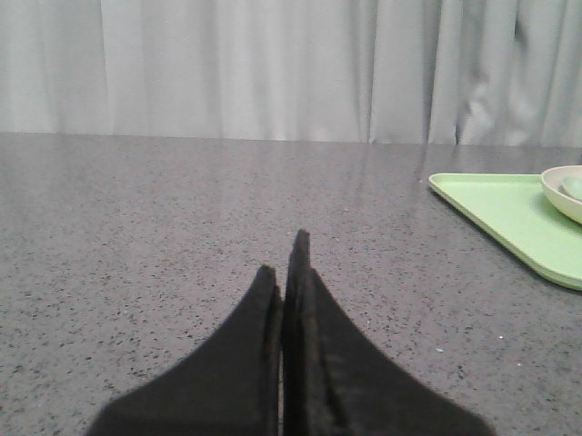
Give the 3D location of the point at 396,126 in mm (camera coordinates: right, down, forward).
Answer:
(184, -125, 783)

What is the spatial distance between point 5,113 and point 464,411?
0.82 m

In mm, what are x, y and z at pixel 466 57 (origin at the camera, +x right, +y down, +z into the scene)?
(299, -240, 769)

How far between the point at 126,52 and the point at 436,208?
1.705ft

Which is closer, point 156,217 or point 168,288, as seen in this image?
point 168,288

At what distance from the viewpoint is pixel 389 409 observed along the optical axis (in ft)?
0.20

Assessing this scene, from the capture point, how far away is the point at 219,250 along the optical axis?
367 mm

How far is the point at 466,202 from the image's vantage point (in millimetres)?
501

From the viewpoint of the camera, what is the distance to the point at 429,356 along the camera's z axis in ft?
0.84

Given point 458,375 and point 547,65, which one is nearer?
point 458,375

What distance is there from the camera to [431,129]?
0.79m

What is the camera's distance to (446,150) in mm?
761

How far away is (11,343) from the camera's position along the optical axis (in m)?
0.25

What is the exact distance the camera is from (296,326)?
10.3 centimetres

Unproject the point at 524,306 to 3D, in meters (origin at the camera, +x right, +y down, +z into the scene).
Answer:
(0.160, 0.075, 0.309)

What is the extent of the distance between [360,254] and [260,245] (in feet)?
0.28

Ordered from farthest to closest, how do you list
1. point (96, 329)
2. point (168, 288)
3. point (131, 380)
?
point (168, 288) → point (96, 329) → point (131, 380)

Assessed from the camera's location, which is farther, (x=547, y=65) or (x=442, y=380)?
(x=547, y=65)

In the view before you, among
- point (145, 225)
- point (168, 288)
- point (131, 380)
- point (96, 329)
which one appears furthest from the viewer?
point (145, 225)

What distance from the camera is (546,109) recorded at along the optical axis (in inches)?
31.69

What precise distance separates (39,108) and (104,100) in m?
0.10

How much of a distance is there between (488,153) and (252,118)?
399 millimetres

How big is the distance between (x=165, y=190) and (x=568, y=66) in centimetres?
71.5
